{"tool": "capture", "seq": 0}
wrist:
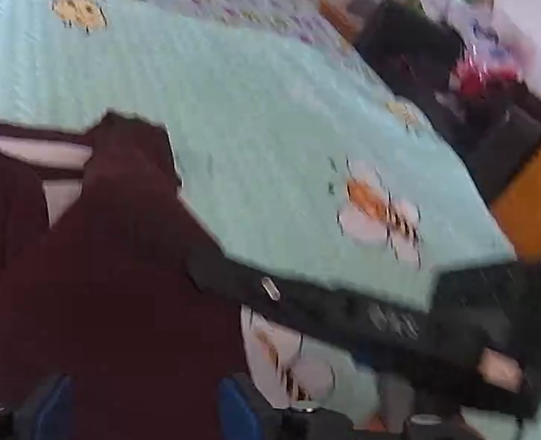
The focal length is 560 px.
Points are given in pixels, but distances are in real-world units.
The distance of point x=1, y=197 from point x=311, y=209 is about 31.5 cm.
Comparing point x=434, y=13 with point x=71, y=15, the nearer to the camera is point x=71, y=15.
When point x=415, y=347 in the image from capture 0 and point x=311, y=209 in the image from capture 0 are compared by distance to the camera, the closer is point x=415, y=347 in the image from capture 0.
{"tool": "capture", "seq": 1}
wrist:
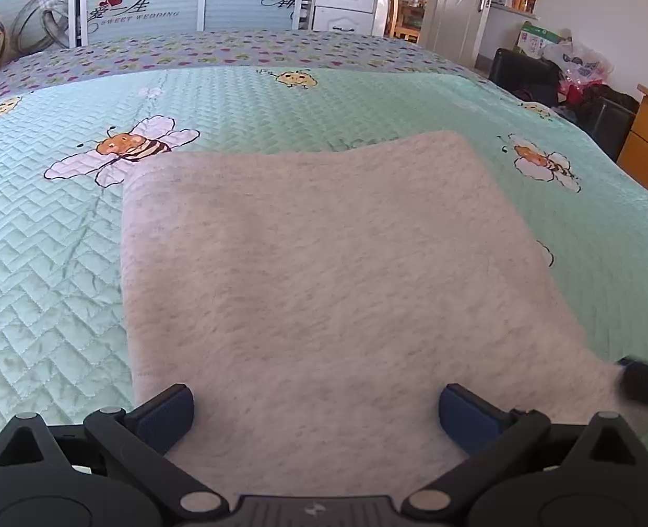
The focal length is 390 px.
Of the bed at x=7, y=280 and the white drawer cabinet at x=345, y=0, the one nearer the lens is the bed.
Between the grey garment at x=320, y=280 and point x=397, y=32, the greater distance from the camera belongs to point x=397, y=32.
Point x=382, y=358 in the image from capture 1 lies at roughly 13.4 cm from the camera.
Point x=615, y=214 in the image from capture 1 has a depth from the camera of 42.2 cm.
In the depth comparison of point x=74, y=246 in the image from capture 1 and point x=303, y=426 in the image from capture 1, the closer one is point x=303, y=426 in the image from capture 1.
